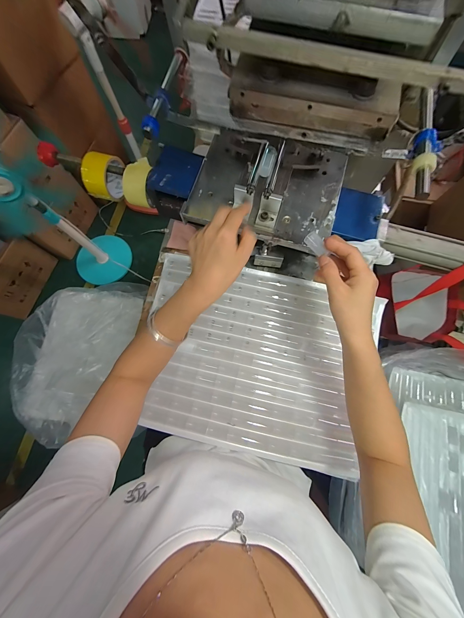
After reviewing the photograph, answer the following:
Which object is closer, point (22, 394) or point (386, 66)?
point (386, 66)

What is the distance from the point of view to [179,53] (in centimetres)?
33.8

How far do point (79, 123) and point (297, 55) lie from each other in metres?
1.277

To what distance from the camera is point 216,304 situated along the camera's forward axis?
46.9 cm

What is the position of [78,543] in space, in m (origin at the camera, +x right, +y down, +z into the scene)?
(-0.110, 0.168, 0.164)

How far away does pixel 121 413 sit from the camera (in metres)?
0.283

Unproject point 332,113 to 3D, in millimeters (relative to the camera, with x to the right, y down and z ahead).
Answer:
(103, -201, 237)

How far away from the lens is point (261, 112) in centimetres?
25.8

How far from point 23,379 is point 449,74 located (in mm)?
1025

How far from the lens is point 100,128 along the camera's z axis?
1.106 m

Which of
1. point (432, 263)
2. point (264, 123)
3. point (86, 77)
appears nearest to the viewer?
point (264, 123)

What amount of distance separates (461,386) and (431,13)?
2.394 ft

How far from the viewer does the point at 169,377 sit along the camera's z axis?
17.21 inches

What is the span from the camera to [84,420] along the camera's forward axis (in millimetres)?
267

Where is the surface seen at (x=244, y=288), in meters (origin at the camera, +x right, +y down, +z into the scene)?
(0.025, -0.041, 0.472)

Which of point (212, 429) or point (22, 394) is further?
point (22, 394)

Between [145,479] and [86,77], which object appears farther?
[86,77]

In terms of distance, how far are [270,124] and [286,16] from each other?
0.098m

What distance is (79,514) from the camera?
180 mm

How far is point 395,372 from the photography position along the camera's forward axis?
0.576m

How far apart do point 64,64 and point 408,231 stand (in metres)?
1.284

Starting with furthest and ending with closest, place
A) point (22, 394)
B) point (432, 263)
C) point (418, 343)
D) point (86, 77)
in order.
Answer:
point (86, 77) → point (22, 394) → point (418, 343) → point (432, 263)

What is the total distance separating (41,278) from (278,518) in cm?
140.0
